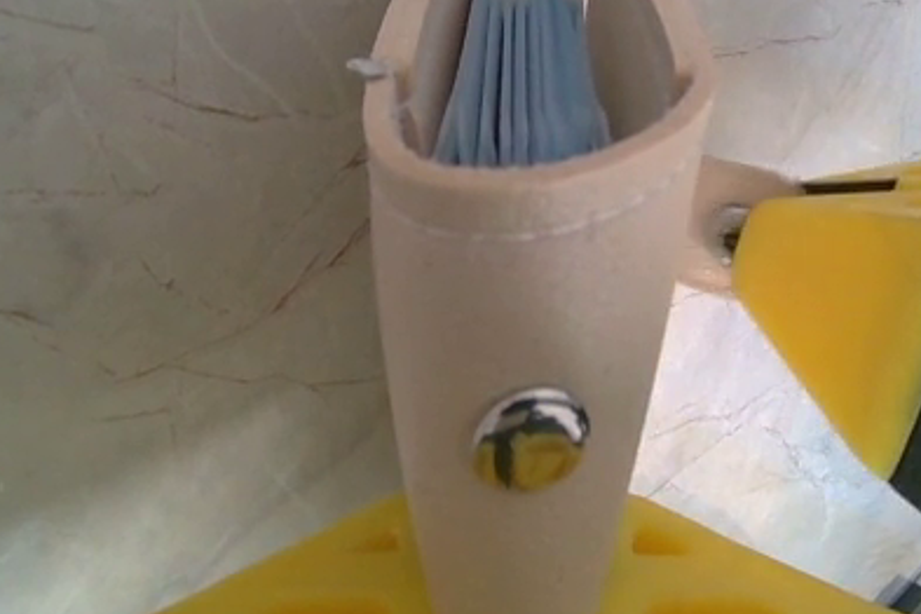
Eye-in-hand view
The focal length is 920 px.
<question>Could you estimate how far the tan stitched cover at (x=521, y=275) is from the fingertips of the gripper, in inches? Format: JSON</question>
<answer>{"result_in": 2.2}</answer>
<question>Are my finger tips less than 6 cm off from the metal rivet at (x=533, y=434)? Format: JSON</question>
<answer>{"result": true}</answer>
